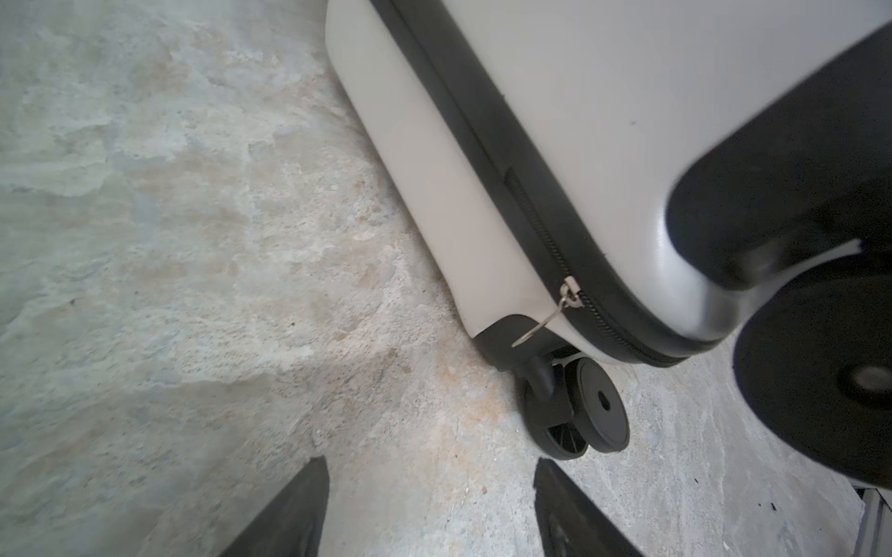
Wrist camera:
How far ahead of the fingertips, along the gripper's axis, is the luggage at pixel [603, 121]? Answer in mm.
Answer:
65 millimetres in the pointing direction.
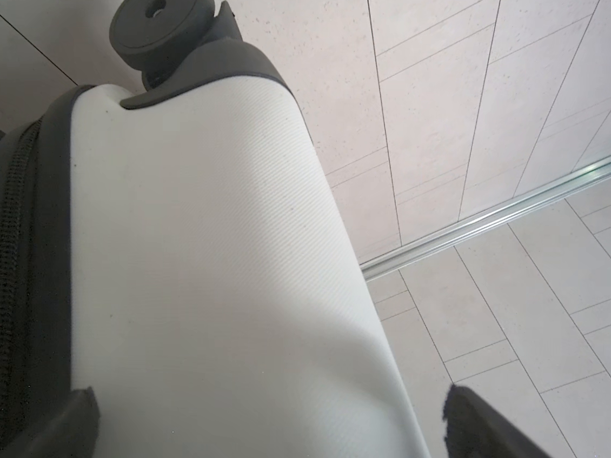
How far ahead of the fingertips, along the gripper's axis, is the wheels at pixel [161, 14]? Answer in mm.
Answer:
142 millimetres in the pointing direction.
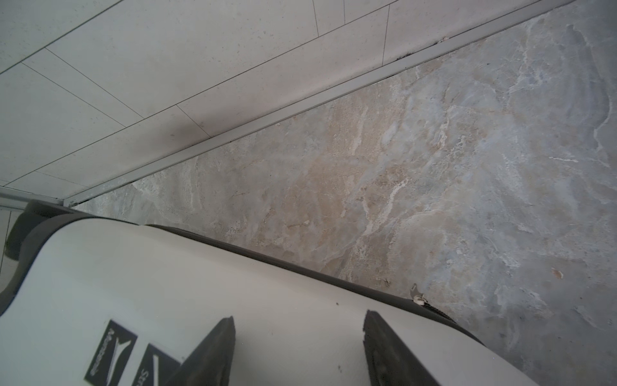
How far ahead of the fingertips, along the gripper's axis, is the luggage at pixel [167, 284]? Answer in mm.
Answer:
23 millimetres in the pointing direction.
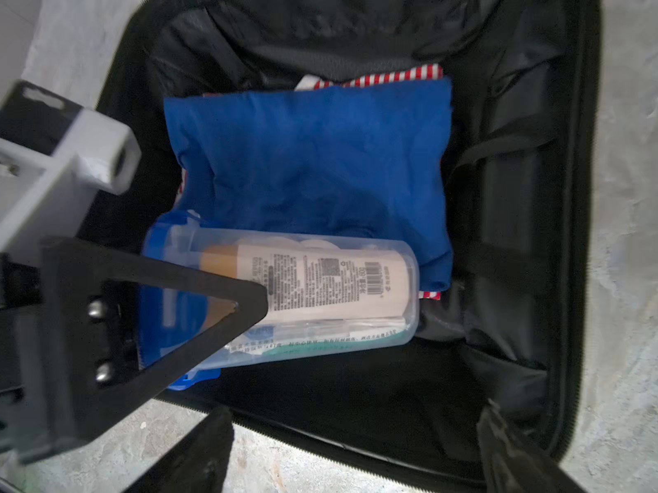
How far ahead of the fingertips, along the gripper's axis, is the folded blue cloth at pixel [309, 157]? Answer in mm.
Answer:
200 millimetres in the pointing direction.
